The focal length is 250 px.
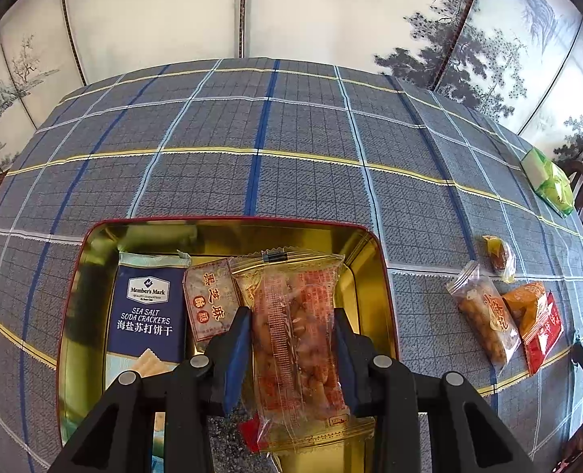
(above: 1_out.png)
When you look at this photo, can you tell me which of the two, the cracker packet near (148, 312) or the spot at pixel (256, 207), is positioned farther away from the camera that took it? spot at pixel (256, 207)
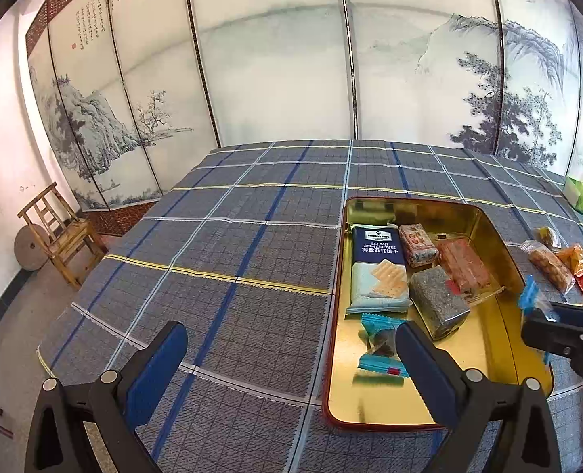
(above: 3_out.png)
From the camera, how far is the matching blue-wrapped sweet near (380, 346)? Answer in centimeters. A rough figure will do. 16
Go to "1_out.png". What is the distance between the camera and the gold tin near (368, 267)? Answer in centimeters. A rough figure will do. 14
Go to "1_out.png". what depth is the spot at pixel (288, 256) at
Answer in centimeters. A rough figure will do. 13
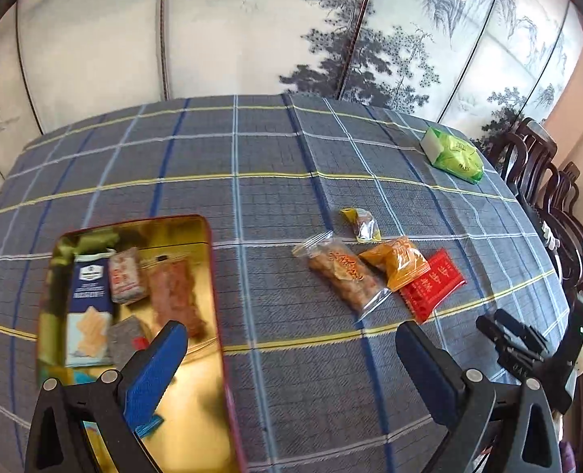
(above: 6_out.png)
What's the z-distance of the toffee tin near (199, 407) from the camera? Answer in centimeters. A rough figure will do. 16
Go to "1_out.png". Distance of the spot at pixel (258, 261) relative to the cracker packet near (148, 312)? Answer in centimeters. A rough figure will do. 8
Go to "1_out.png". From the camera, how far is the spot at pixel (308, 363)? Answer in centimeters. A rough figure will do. 10
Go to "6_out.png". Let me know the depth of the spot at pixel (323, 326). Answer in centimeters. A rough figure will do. 22
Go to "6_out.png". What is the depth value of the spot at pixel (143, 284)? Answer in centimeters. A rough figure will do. 20
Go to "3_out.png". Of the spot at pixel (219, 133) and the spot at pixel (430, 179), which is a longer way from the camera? spot at pixel (219, 133)
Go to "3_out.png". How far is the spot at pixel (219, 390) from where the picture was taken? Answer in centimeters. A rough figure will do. 17
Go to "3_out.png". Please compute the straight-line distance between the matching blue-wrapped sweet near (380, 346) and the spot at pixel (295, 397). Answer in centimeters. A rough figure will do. 8
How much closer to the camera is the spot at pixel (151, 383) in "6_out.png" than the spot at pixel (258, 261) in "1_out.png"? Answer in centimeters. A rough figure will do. 6
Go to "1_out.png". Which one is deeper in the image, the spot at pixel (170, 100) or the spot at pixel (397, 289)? spot at pixel (170, 100)
